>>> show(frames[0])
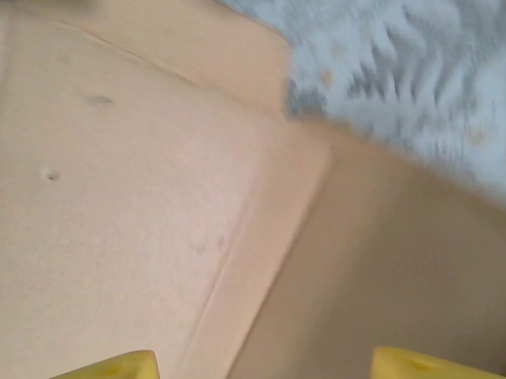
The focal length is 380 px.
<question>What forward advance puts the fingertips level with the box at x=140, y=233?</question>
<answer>0.160 meters</answer>
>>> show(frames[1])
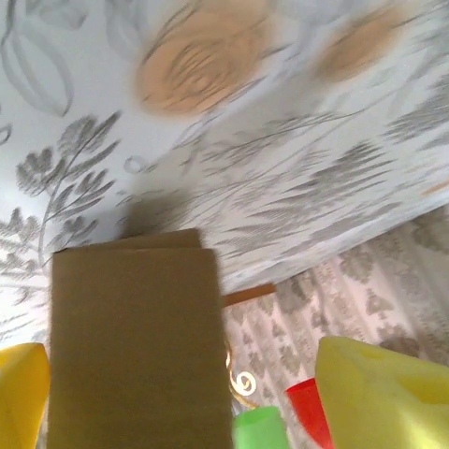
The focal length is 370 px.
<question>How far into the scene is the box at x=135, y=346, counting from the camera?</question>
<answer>0.105 meters</answer>
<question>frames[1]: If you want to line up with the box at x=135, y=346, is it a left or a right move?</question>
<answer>left</answer>
